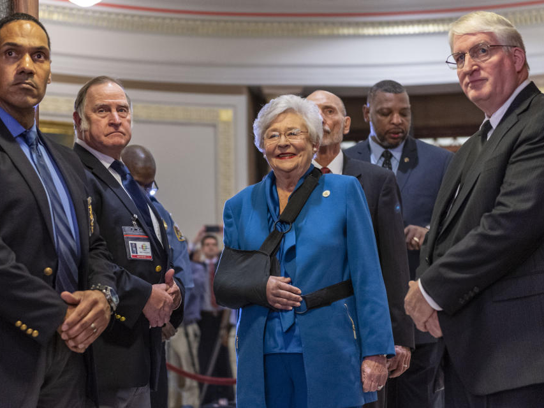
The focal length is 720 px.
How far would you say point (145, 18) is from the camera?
7863 millimetres

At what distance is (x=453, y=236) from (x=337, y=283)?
1.28 feet

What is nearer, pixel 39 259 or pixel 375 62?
pixel 39 259

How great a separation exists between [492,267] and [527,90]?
59 cm

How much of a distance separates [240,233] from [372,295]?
19.2 inches

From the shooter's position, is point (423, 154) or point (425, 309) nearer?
point (425, 309)

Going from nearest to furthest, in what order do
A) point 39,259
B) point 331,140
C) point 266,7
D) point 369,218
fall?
point 39,259
point 369,218
point 331,140
point 266,7

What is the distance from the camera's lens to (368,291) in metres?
2.23

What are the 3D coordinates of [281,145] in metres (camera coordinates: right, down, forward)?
(0.03, -0.19, 2.38)

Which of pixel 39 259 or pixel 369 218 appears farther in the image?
pixel 369 218

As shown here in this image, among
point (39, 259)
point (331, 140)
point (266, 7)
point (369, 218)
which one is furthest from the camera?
point (266, 7)

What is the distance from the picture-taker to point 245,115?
26.9 ft

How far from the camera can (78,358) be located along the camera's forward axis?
6.77 feet

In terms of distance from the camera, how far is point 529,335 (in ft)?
6.23

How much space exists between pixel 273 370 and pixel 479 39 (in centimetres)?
120

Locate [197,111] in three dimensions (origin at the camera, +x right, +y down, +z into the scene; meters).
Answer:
(-0.84, -1.03, 8.08)

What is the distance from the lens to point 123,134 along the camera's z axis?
2.82 m

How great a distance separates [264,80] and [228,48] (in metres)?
0.54

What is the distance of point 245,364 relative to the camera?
221cm

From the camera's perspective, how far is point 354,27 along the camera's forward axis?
820cm

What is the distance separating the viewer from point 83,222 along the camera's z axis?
7.10 ft

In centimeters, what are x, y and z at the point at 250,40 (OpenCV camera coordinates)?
(-25, -186, 818)

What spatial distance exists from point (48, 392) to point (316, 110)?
4.08 ft
